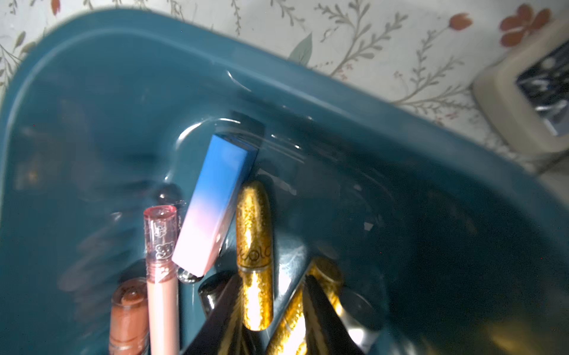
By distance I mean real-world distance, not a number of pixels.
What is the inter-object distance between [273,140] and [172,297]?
0.103 m

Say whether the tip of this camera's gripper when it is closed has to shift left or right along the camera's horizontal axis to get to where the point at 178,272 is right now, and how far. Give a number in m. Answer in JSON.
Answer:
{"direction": "left", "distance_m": 0.055}

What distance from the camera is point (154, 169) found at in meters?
0.113

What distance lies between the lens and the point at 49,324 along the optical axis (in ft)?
0.289

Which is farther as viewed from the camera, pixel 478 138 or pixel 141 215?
pixel 141 215

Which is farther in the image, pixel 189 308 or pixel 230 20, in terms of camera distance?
pixel 189 308

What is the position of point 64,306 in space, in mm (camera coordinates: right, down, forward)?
(-97, 58, 92)

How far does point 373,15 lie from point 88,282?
18.3cm

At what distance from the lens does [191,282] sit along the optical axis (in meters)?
0.112

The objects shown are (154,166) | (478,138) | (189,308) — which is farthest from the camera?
(189,308)

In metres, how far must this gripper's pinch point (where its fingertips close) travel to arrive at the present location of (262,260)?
0.013

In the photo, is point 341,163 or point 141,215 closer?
point 341,163

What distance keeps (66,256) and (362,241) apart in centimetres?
13.3

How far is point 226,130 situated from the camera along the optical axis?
0.345 ft

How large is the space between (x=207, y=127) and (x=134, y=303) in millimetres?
111

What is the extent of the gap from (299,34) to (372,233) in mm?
99

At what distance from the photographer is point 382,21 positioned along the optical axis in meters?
0.091

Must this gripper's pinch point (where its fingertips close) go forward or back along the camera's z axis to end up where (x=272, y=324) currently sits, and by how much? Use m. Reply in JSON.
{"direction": "forward", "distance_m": 0.025}

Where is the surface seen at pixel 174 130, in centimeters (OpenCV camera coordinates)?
(-5.3, -2.2, 10.6)

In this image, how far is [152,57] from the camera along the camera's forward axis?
0.061 metres

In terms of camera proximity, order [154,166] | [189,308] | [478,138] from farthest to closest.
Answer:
[189,308] → [154,166] → [478,138]

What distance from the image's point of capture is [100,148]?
0.254ft

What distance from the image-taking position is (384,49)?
92 mm

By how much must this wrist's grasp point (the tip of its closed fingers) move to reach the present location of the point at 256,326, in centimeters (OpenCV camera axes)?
(-1.0, 2.3, 0.7)

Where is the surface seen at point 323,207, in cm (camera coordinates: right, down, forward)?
(2.5, 1.6, 10.3)

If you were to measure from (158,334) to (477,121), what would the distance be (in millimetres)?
196

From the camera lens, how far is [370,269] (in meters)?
0.102
